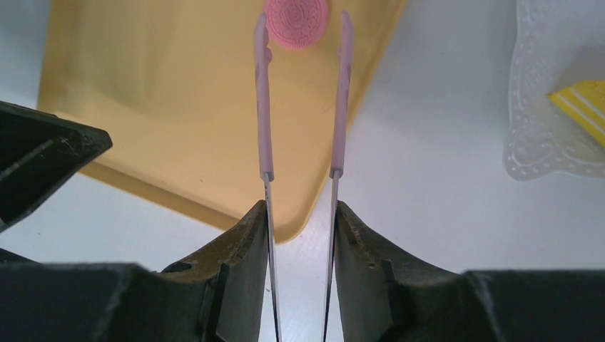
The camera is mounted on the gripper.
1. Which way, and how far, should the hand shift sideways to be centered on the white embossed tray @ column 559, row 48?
Right by 6.7 in.
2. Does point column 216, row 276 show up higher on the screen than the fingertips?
No.
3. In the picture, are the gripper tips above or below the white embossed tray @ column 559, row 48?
Below.
